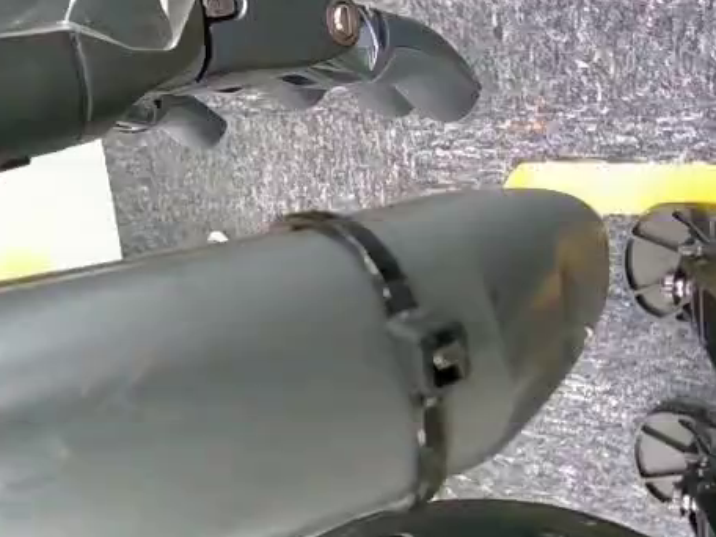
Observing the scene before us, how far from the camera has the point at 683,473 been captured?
1.792 feet

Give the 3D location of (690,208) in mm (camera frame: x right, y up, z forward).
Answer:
(233, 43, 504)

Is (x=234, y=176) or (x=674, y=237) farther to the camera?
(x=234, y=176)

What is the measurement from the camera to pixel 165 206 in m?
0.887

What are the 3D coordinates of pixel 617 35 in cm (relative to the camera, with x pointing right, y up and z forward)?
(18.6, 16.8, 51.2)

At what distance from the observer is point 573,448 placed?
0.633m

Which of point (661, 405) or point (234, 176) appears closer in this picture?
point (661, 405)

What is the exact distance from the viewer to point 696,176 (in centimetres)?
50.5

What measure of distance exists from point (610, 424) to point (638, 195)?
0.202 meters

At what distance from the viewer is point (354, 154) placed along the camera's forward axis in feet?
2.234

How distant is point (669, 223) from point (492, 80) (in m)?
0.179

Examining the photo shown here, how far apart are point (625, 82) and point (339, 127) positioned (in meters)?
0.268

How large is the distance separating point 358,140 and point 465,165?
0.115m

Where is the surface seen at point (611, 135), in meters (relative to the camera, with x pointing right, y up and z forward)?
(0.190, 0.100, 0.536)

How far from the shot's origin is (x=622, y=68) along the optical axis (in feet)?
1.694

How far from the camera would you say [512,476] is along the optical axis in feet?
2.253

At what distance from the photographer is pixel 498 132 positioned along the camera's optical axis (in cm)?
58.8

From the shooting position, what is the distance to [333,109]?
0.679 metres

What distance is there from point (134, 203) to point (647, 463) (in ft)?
2.287

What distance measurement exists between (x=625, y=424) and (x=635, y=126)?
24.9cm

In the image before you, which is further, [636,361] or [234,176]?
[234,176]
